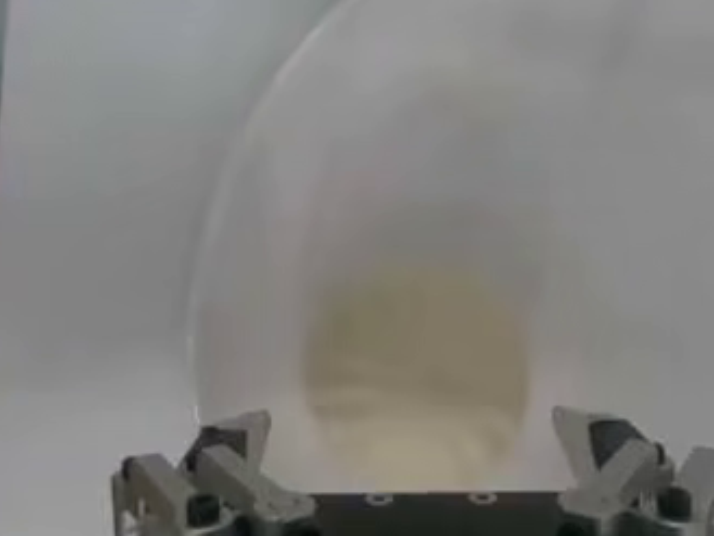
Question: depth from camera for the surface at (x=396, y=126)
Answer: 252 mm

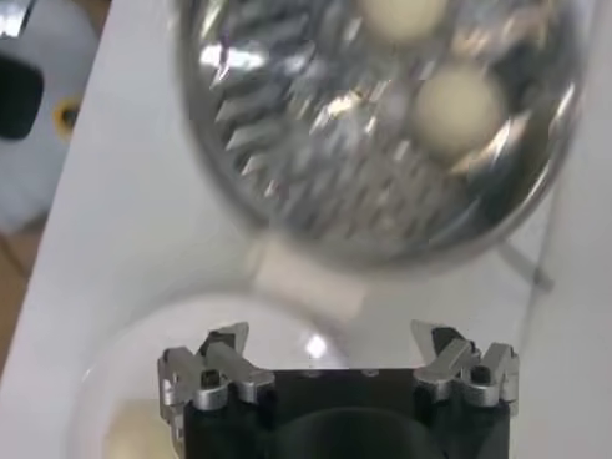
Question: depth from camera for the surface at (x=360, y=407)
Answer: 144 mm

